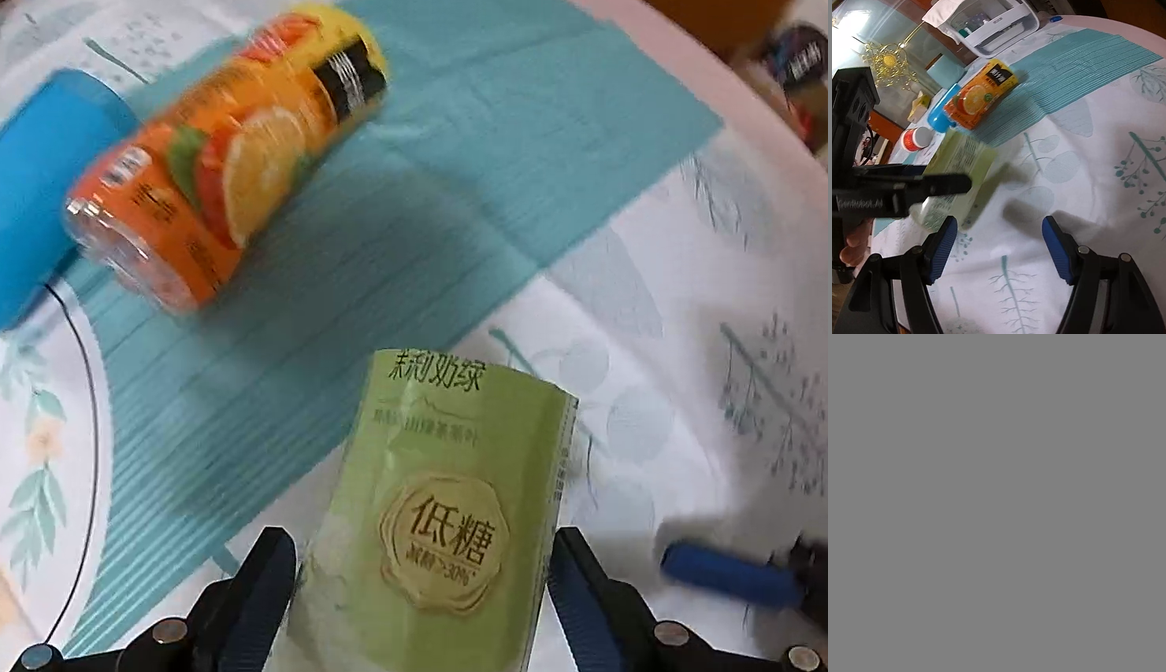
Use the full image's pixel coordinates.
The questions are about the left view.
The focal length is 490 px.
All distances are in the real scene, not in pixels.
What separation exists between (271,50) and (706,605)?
0.275m

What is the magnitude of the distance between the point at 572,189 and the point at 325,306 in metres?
0.131

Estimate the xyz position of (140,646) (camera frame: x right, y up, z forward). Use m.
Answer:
(-0.048, -0.051, 0.060)

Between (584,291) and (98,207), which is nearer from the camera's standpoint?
(98,207)

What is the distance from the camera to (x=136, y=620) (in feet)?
0.406

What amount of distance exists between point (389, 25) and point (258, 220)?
190mm

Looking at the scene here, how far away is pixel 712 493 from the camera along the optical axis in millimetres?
171

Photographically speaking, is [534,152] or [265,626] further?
[534,152]

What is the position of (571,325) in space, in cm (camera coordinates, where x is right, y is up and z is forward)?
(6.3, 0.6, 19.0)

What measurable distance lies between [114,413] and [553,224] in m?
0.196

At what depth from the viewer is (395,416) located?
0.330ft

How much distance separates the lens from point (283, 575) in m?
0.097

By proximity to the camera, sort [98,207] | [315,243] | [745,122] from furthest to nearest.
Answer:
[745,122] → [315,243] → [98,207]

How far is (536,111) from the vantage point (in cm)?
24.1

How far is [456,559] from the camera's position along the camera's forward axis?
0.082 m

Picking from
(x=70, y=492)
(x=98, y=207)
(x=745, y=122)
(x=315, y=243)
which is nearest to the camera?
(x=98, y=207)

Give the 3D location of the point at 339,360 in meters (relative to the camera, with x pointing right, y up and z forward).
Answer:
(-0.026, -0.008, 0.171)

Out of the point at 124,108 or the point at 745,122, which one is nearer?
the point at 124,108

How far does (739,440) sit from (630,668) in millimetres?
167

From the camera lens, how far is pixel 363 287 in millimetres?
183

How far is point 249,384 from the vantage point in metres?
0.163

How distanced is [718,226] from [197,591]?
304 mm

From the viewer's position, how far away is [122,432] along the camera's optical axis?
0.488 feet
